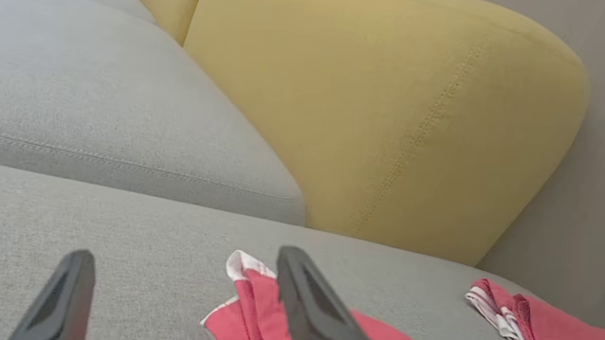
Report the depth value at the spot at column 541, row 195. Answer in centimeters.
84.9 centimetres.
Hey, which is nearer the camera, the spot at column 437, row 280 or the spot at column 258, row 84?
The spot at column 437, row 280.
The spot at column 589, row 207: less than 160 centimetres from camera? Answer yes or no.
Yes.
What is the depth value of the spot at column 602, row 147 (centimeters)?
80.5 centimetres.
What depth does the camera see the spot at column 395, row 20 at (centimeters)?
78.8 centimetres.
I'd like the distance from the camera to the spot at column 288, row 264. Answer in centimeters.
9.8 centimetres.
